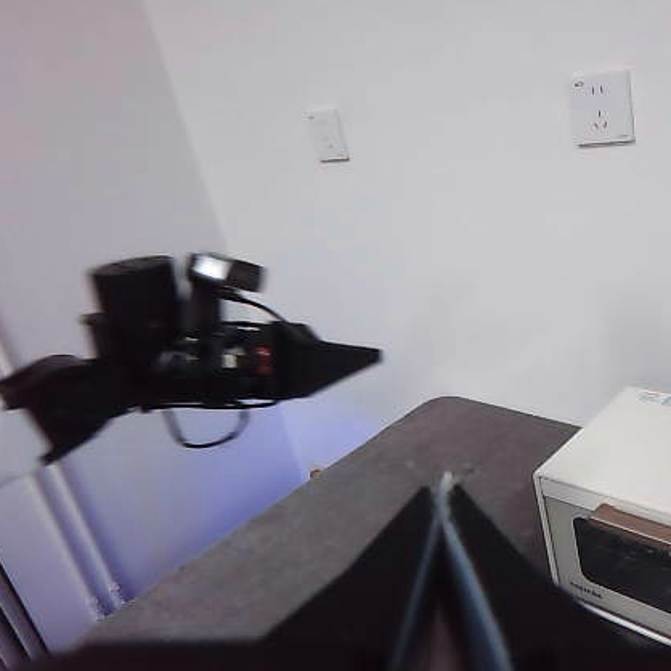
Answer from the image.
(1) Does the wall socket at (x=599, y=97) have a width larger than 17cm?
Solution: no
